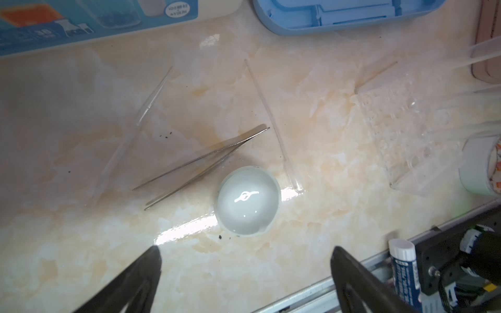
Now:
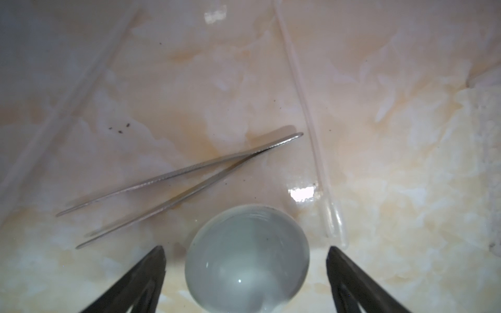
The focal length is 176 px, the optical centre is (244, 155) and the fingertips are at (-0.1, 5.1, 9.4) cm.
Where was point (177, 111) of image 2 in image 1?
[198, 122]
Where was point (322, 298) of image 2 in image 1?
[297, 229]
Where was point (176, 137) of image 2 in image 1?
[198, 137]
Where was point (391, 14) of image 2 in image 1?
[308, 60]
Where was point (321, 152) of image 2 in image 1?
[281, 137]
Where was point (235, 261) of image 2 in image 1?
[241, 203]
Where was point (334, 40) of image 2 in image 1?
[280, 76]
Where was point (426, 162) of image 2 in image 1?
[341, 137]
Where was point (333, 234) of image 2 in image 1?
[296, 185]
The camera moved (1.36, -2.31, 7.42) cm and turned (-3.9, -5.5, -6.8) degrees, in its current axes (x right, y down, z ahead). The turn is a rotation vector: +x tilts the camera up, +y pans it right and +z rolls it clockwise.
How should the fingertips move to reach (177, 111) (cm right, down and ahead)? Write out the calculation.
Same point in image 1: (198, 122)
Lens distortion: small
Corrected for the turn = (198, 122) rotated by (3.9, 5.5, 6.8) degrees = (220, 106)
Parallax in x = 220 − 177 = 43 px
Pixels from centre = 220 − 244 = -24 px
Depth = (focal length × move right − pixels from centre × move ahead) / parallax = (176 × 1.36 − (-24) × 7.42) / 43 = (239.36 − (-178.08)) / 43 = 417.44 / 43 = 9.7 cm
Right of the camera = (x − centre x) × depth / focal length = (177 − 244) × 9.7 / 176 = -3.7 cm
Down from the camera = (y − centre y) × depth / focal length = (111 − 155) × 9.7 / 176 = -2.4 cm
Offset = (right, down, depth) − fingertips = (-3.7, -2.4, 9.7) − (-0.1, 5.1, 9.4) = (-3.6, -7.5, 0.3) cm
Would closing now pinch that exact spot? no
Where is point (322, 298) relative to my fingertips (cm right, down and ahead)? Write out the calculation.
Same point in image 1: (297, 229)
Lens distortion: small
Corrected for the turn = (297, 229) rotated by (3.9, 5.5, 6.8) degrees = (306, 224)
Parallax in y = 224 − 298 = -74 px
Pixels from centre = 224 − 155 = 69 px
Depth = (focal length × move down − pixels from centre × move ahead) / parallax = (176 × (-2.31) − 69 × 7.42) / (-74) = (-406.56 − 511.98) / (-74) = -918.54 / (-74) = 12.4 cm
Right of the camera ≈ 5.6 cm
Down from the camera ≈ 9.4 cm
Offset = (right, down, depth) − fingertips = (5.6, 9.4, 12.4) − (-0.1, 5.1, 9.4) = (5.7, 4.3, 3.0) cm
Would closing now pinch that exact spot? no
